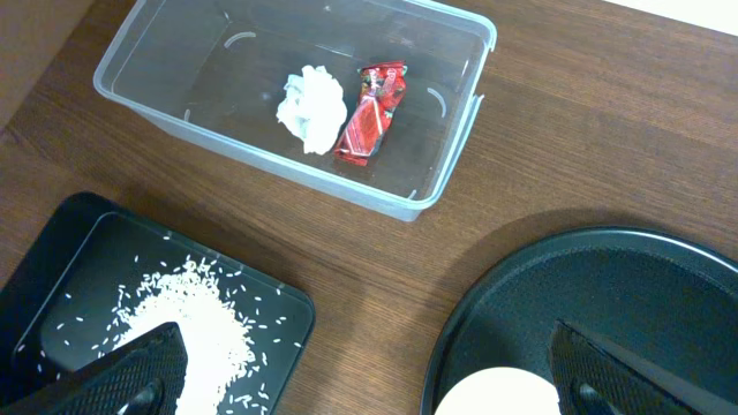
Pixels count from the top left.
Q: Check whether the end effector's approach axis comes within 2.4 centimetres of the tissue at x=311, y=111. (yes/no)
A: No.
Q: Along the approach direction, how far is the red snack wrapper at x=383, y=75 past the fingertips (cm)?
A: 34.6 centimetres.
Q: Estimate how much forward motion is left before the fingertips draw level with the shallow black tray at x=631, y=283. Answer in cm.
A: 21.5 centimetres.
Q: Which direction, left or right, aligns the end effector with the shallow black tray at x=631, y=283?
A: Right.
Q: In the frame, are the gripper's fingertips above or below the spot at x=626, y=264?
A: Below.
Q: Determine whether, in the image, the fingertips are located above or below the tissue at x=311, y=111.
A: Below.
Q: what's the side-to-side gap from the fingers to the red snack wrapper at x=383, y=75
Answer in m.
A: Right: 0.015 metres.
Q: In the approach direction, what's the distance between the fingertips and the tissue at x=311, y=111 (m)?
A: 0.308 metres.
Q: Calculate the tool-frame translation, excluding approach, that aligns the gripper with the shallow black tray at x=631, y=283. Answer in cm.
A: Right: 24.9 centimetres; down: 14.6 centimetres.
